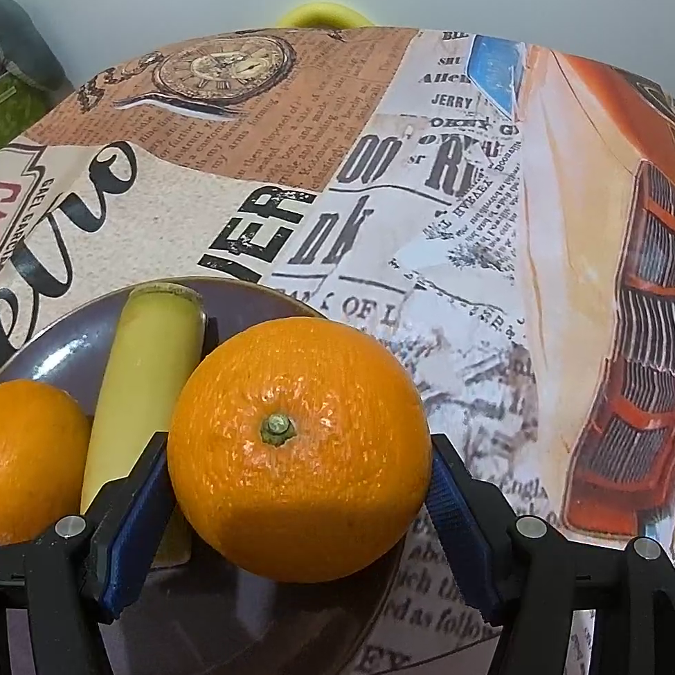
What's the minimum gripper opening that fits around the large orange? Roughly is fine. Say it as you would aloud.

six centimetres

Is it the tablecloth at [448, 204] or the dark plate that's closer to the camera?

the dark plate

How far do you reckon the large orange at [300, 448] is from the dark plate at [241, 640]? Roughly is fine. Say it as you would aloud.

seven centimetres

